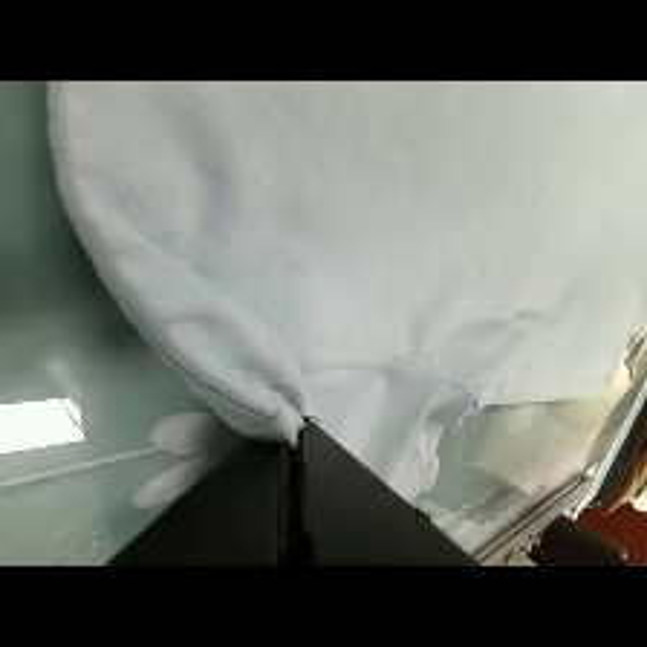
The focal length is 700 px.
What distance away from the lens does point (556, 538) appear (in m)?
0.687

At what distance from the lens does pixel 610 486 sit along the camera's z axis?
1.061m

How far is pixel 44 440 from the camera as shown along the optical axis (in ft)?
0.534

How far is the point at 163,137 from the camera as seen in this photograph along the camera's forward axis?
146mm

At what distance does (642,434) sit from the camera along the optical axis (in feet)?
3.386

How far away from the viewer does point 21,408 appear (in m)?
0.154

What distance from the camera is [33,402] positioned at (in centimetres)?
15.5

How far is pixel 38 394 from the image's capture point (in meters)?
0.155
